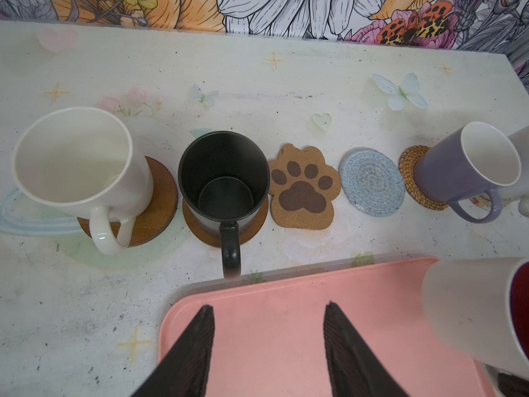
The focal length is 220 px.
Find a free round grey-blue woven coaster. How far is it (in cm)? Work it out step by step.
Pixel: (371, 182)
Endpoints: (356, 147), (387, 216)
Span in the image = √((387 - 356)² + (216 - 147)²) = 76 px
Real span ≈ 11.0 cm
Distance from the camera = focal length · real span / span in the image = 220 · 11.0 / 76 = 31.8 cm
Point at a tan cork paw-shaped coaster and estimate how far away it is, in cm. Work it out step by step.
Pixel: (302, 191)
Endpoints: (304, 148), (304, 228)
Span in the image = 228 - 148 = 80 px
Real span ≈ 11.4 cm
Distance from the camera = focal length · real span / span in the image = 220 · 11.4 / 80 = 31.4 cm
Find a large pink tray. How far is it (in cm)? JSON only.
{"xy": [270, 361], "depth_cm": 24.7}
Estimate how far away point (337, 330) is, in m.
0.079
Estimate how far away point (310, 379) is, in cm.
24.8
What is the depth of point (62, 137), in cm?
19.3
